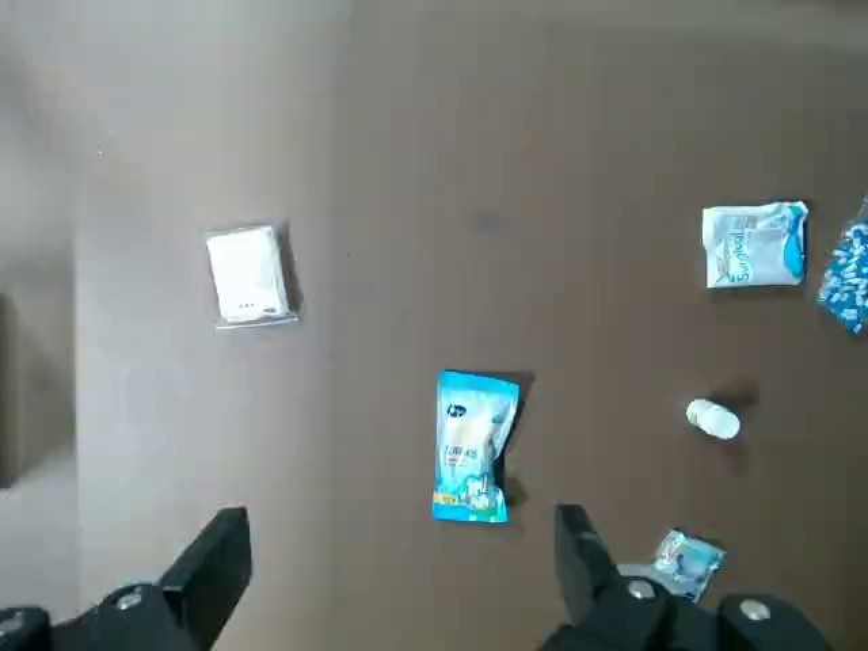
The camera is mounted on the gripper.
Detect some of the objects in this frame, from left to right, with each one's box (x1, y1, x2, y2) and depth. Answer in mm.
1. white square packet: [206, 225, 298, 330]; 576 mm
2. white blue plastic packet: [431, 370, 519, 524]; 601 mm
3. small light blue packet: [652, 530, 726, 602]; 626 mm
4. small white bottle: [686, 399, 741, 439]; 564 mm
5. white blue plastic packet: [703, 202, 808, 289]; 579 mm

